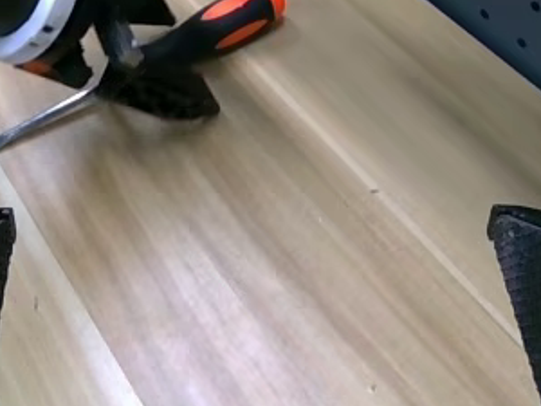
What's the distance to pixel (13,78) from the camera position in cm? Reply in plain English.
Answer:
Around 37.1 centimeters.
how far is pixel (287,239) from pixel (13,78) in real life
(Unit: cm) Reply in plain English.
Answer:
approx 17.6 centimeters
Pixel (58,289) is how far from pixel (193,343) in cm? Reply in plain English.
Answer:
Estimated: 6.6 centimeters.
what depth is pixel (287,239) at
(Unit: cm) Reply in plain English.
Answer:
Its depth is about 32.0 centimeters.
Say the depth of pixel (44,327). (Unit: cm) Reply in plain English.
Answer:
Approximately 29.7 centimeters.
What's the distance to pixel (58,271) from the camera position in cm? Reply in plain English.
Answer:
It's roughly 31.2 centimeters from the lens.
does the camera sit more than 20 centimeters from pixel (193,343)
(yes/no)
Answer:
yes
